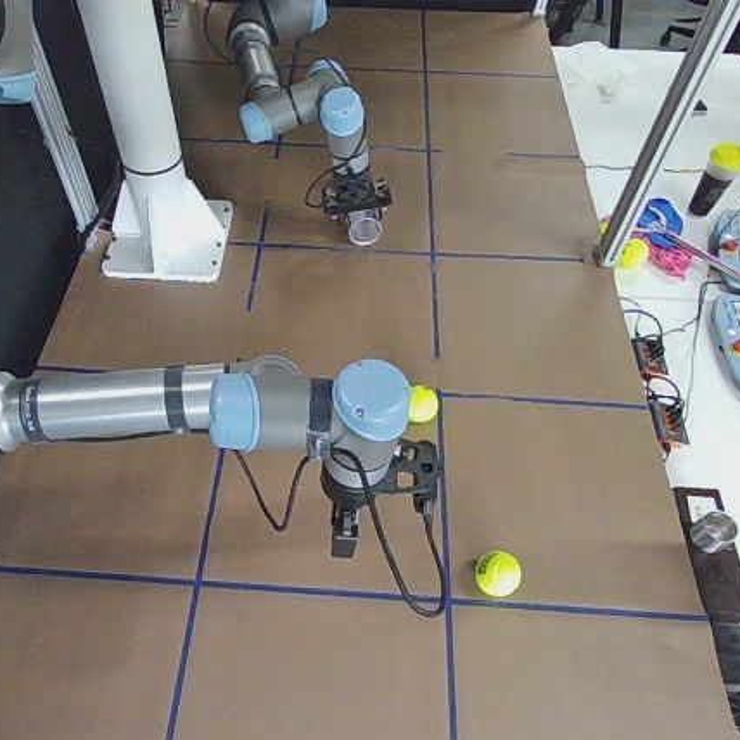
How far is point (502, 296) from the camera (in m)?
1.389
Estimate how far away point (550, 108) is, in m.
1.811
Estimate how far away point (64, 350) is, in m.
1.297
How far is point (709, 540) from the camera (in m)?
1.077
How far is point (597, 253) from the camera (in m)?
1.434
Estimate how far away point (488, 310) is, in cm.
136.7
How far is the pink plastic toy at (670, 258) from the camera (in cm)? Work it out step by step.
Actual size ≈ 10.4 cm
Opposite edges: (650, 249), (689, 268)
Apparent size = √((689 - 650)² + (268 - 249)²) = 43 px
Focal length ≈ 640 px
Depth = focal length · actual size / apparent size = 640 · 10.4 / 43 = 154.8 cm
